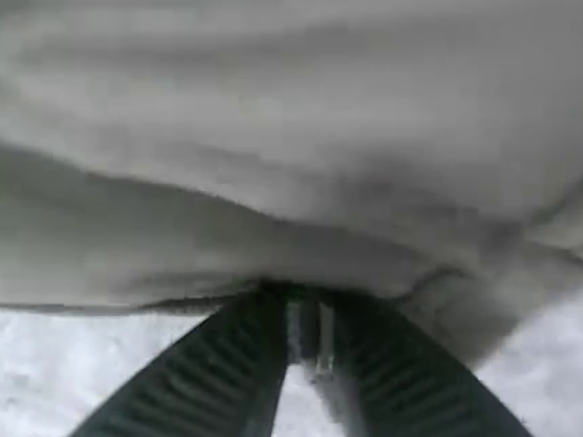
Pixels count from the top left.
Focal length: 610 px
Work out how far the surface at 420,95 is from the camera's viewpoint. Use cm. Approximately 9.8 centimeters
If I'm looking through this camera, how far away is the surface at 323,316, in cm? Approximately 12.3 centimeters
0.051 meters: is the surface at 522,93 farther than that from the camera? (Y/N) Y
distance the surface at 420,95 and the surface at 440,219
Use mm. Approximately 27 millimeters
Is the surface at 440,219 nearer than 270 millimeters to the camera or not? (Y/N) Y
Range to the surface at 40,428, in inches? Approximately 7.1 inches
